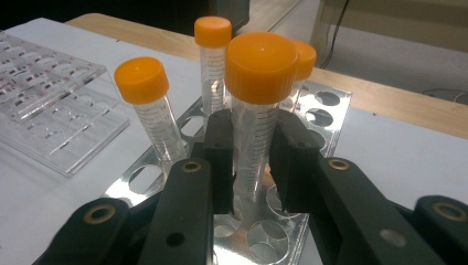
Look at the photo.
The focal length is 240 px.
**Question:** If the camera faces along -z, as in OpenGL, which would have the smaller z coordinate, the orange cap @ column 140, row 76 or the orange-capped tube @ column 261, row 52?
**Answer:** the orange cap

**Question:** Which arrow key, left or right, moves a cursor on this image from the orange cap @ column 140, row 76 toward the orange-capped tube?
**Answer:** right

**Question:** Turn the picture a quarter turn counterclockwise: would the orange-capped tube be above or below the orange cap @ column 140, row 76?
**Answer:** above

